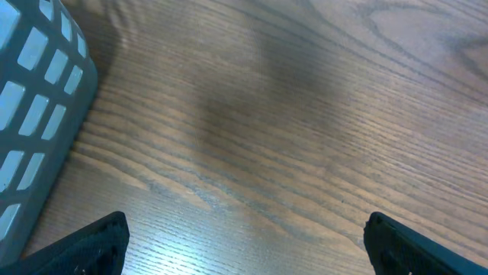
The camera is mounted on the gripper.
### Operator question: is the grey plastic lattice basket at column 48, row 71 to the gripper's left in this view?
Yes

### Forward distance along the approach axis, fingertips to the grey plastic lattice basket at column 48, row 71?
0.087 meters

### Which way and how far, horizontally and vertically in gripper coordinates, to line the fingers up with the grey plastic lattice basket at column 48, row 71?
0.124 meters left / 0.042 meters up

